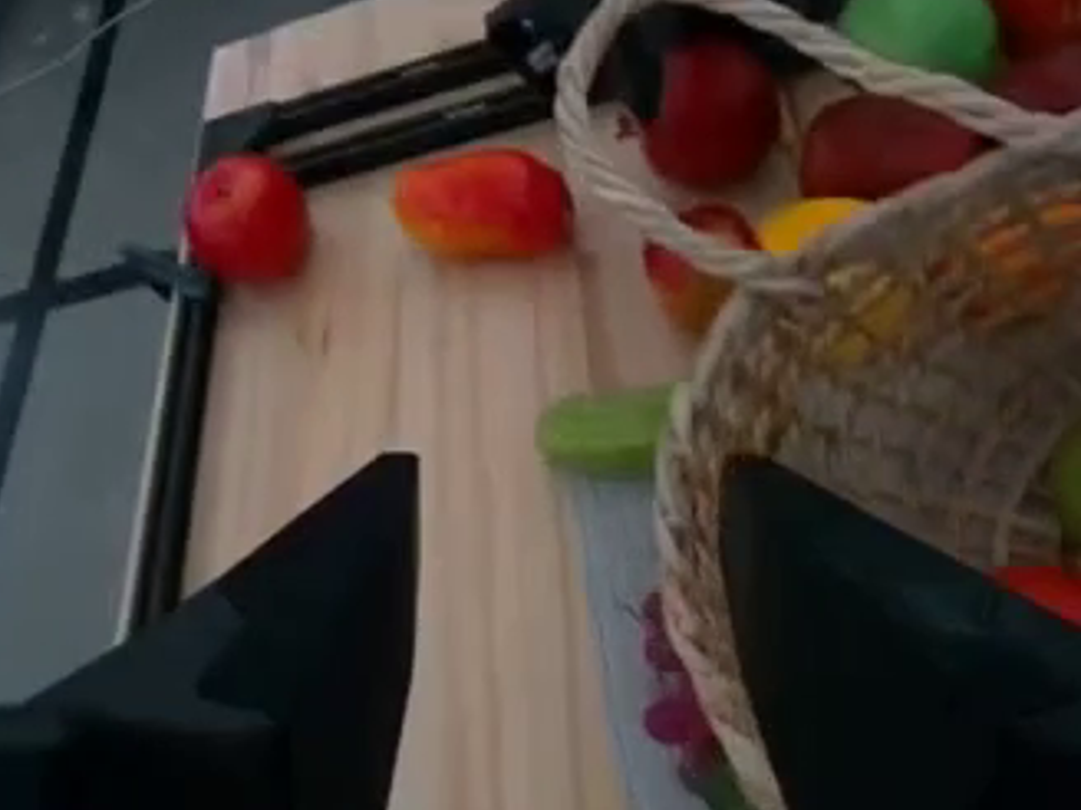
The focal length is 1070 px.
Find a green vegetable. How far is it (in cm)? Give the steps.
Pixel: (601, 429)
Edge pixels: (606, 393), (606, 475)
Apparent size = 475 − 393 = 82 px
Actual size ≈ 4.1 cm
Distance from the camera = focal length × actual size ÷ apparent size = 1070 × 4.1 ÷ 82 = 53.5 cm
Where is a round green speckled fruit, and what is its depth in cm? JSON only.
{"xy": [917, 18], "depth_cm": 57.0}
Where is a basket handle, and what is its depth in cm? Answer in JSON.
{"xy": [756, 268], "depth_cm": 34.9}
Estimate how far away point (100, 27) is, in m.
2.59
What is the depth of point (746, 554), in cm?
9.8
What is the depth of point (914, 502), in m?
0.43
